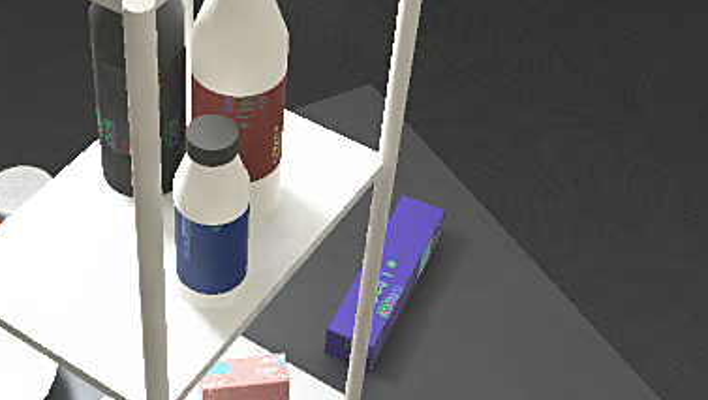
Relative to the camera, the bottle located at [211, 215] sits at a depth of 68 centimetres.
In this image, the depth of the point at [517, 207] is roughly 251 centimetres.
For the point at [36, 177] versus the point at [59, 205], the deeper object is the point at [36, 177].
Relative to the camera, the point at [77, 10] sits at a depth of 286 centimetres.
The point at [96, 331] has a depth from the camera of 72 centimetres.
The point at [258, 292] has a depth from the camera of 75 centimetres.
